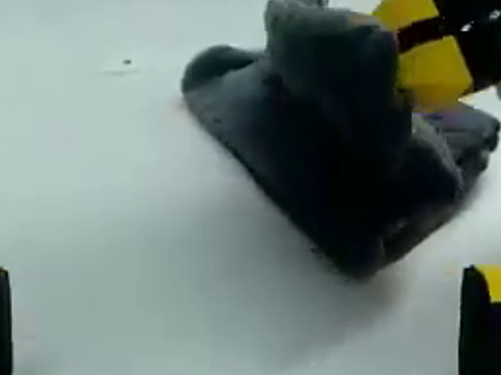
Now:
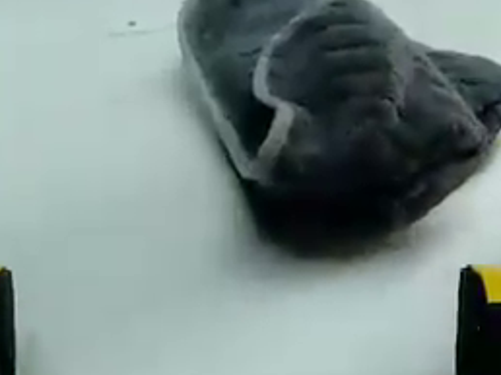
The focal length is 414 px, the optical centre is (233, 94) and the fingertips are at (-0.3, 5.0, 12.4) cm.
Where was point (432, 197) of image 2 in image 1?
[412, 236]
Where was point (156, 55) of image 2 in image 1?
[150, 87]
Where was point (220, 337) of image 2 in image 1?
[216, 353]
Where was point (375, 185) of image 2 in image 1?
[365, 216]
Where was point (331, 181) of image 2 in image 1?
[322, 208]
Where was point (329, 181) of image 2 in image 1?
[321, 208]
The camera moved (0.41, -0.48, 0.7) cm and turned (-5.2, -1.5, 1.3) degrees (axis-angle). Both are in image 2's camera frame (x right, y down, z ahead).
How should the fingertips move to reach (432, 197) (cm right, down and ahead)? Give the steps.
In image 1: (412, 236)
Lens distortion: too large to triangulate
Estimated depth ≈ 18.1 cm
Right of the camera ≈ 9.7 cm
Down from the camera ≈ 5.0 cm
From the fingertips = (right, down, depth) - fingertips = (9.7, 5.0, 18.1) - (-0.3, 5.0, 12.4) = (10.0, 0.0, 5.7) cm
Would the fingertips close on that exact spot? no
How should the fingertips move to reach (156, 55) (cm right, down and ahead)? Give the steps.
In image 1: (150, 87)
Lens distortion: small
With the camera's turn undone = (150, 87) rotated by (5.2, 1.5, -1.3) degrees = (160, 51)
Shift in x = 160 - 156 = 4 px, too small to triangulate
Estimated depth ≈ 35.0 cm
Right of the camera = (x - centre x) × depth / focal length = (156 - 233) × 35.0 / 414 = -6.5 cm
Down from the camera = (y - centre y) × depth / focal length = (55 - 94) × 35.0 / 414 = -3.3 cm
From the fingertips = (right, down, depth) - fingertips = (-6.5, -3.3, 35.0) - (-0.3, 5.0, 12.4) = (-6.2, -8.3, 22.6) cm
Would the fingertips close on that exact spot? no
